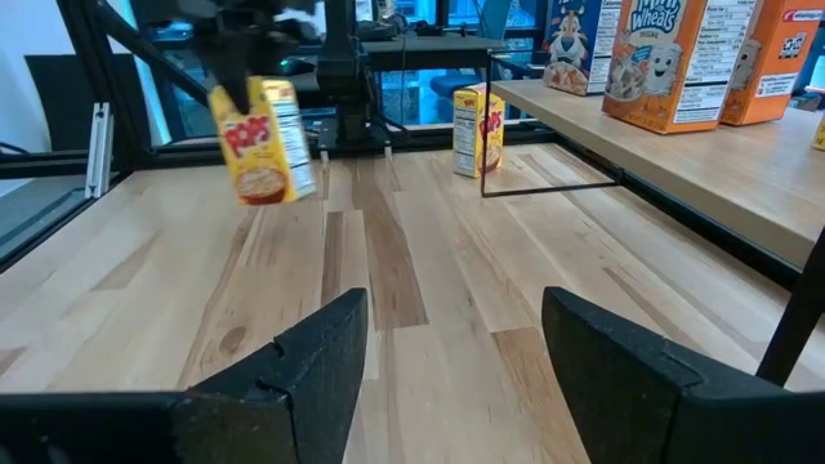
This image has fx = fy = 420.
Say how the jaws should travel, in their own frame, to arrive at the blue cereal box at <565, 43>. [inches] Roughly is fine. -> The move that takes the tool tip to the blue cereal box at <565, 43>, in its own frame, is 5 inches to the right, 3 inches up and 14 inches forward.
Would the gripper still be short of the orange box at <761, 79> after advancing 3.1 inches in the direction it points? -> Yes
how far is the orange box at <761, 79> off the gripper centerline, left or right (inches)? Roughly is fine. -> The sideways correction needed to align the end effector with the orange box at <761, 79> is 8 inches to the right.
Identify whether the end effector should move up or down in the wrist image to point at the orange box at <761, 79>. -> To line up on the orange box at <761, 79>, the camera view shows the gripper should go up.
